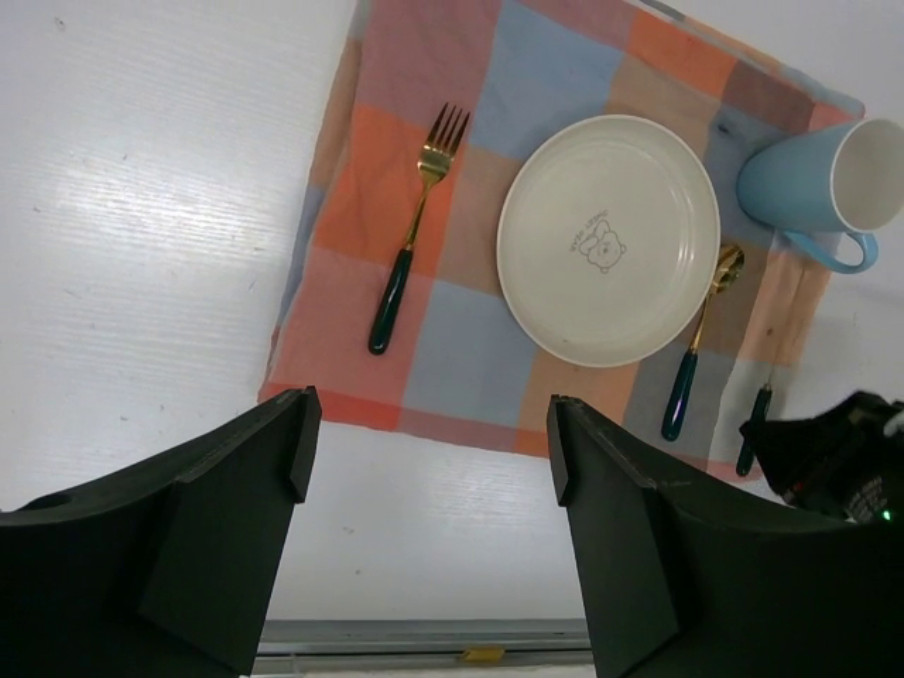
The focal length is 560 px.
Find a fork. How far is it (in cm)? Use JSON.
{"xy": [438, 151], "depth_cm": 40.4}
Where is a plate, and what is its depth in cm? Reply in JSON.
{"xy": [608, 240], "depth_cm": 46.0}
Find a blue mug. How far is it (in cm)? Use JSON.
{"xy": [786, 189], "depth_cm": 43.4}
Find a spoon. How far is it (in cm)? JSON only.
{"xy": [729, 264], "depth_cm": 49.3}
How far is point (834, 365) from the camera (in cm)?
55.9
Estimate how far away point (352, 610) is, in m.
0.471
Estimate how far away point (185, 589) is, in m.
0.085
